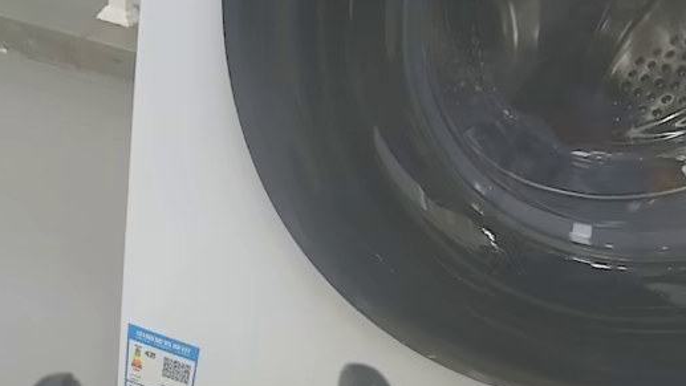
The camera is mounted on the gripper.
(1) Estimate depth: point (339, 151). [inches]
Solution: 15.7 in.
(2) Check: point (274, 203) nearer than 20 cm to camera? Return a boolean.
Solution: False
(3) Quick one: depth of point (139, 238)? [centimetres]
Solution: 48.0 cm.
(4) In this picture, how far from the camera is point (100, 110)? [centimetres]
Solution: 105.4 cm.
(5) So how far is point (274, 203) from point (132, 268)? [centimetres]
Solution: 16.1 cm.
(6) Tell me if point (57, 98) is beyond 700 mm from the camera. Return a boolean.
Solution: True
